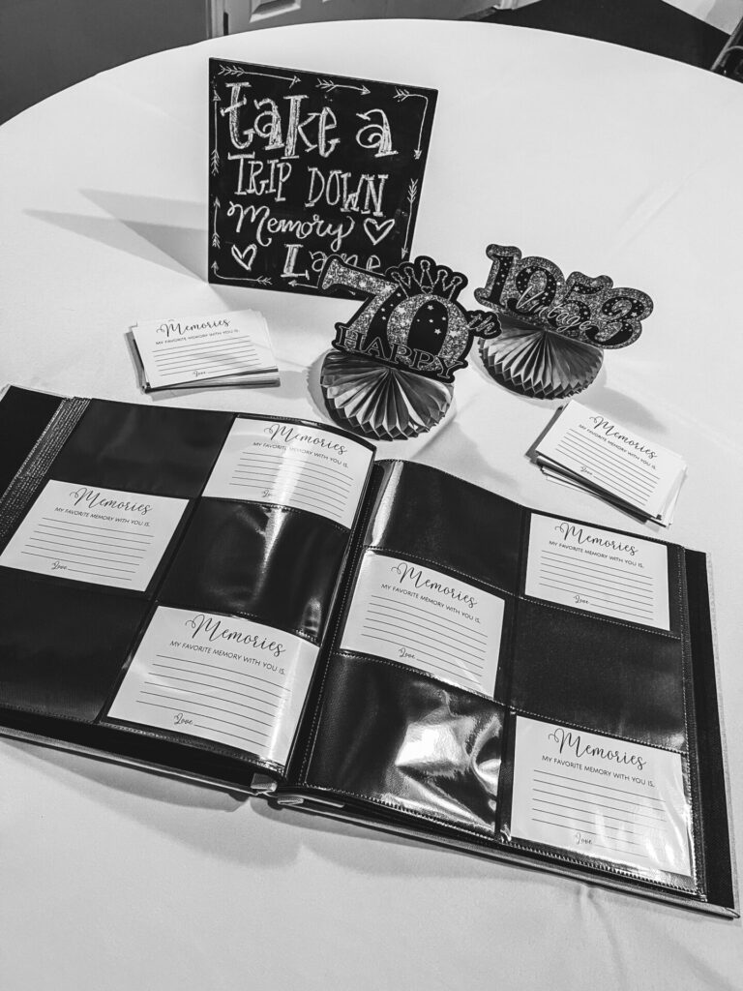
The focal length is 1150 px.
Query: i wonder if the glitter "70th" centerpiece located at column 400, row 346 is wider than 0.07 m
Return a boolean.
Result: true
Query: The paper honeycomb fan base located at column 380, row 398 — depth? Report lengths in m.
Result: It's roughly 1.209 m from the lens.
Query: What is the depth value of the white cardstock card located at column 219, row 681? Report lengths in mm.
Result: 938 mm from the camera.
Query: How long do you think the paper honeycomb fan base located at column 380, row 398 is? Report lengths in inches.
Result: About 5.3 in.
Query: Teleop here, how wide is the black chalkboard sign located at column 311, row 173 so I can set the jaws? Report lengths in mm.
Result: The black chalkboard sign located at column 311, row 173: about 269 mm.
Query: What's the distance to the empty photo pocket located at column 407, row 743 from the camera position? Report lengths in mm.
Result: About 942 mm from the camera.
